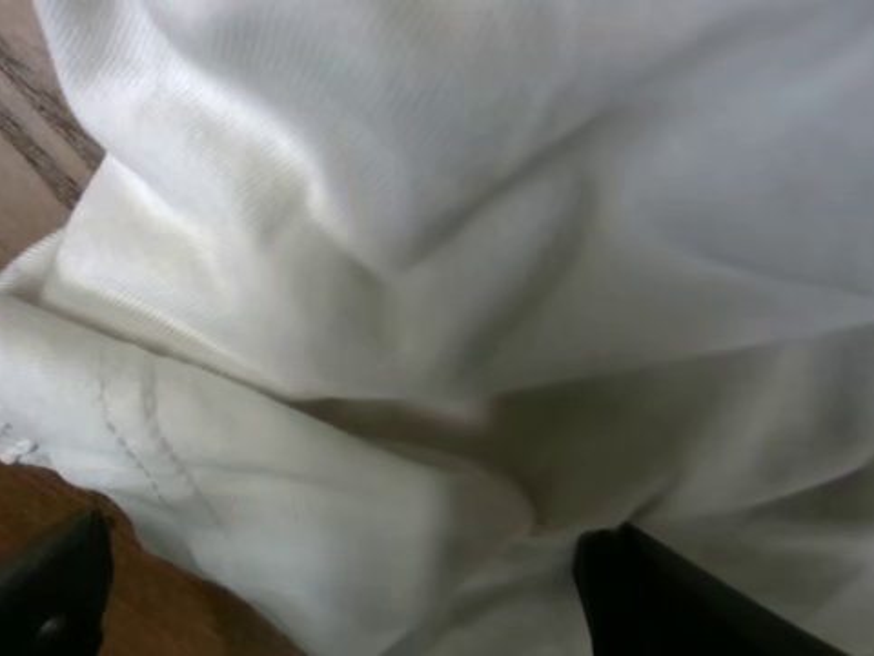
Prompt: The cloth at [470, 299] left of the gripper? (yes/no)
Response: No.

